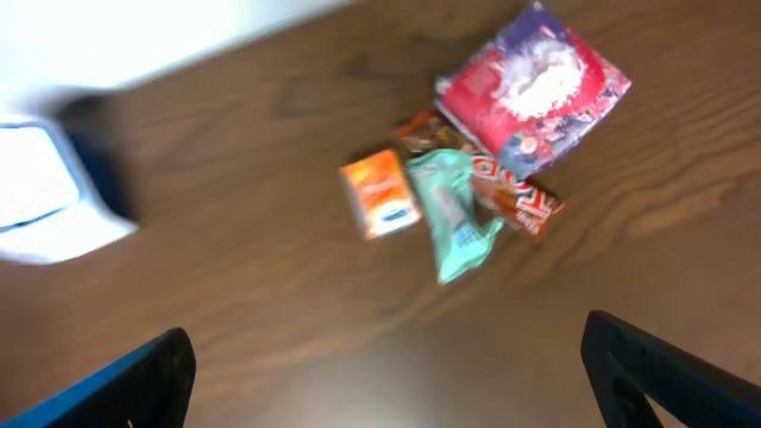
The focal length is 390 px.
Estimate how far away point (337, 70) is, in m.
0.422
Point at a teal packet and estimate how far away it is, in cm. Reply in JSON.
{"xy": [452, 214], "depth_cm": 34.9}
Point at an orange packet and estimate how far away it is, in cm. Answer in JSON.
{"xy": [381, 194], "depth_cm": 36.8}
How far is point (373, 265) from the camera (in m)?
0.387
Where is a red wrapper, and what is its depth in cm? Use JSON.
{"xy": [522, 195], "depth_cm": 35.7}
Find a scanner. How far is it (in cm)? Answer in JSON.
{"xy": [48, 189], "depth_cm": 33.3}
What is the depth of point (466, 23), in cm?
42.2
